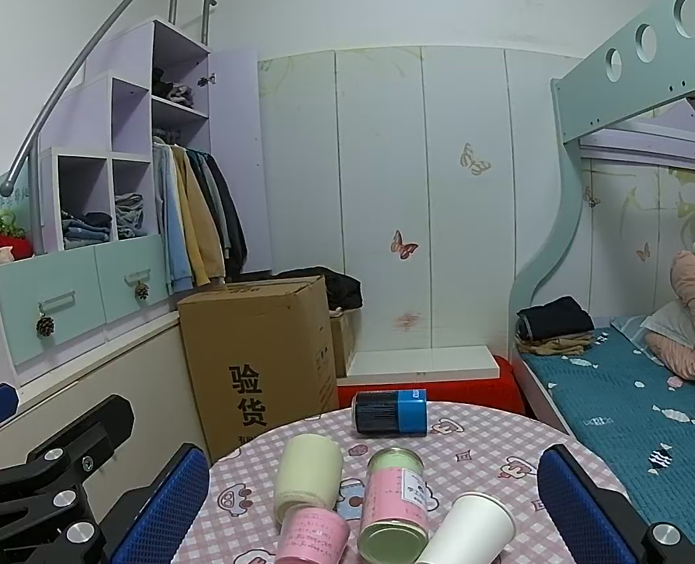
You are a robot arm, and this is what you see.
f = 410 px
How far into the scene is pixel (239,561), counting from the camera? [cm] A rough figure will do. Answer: 35 centimeters from the camera.
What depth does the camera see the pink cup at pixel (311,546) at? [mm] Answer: The camera is 309 millimeters from the pink cup at pixel (311,546).
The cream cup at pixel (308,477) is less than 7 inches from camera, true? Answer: no
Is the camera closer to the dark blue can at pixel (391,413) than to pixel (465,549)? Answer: no
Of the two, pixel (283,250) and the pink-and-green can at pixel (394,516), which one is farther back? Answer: Pixel (283,250) is the more distant one.
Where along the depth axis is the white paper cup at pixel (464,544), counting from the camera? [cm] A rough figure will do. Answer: Looks like 29 centimeters.
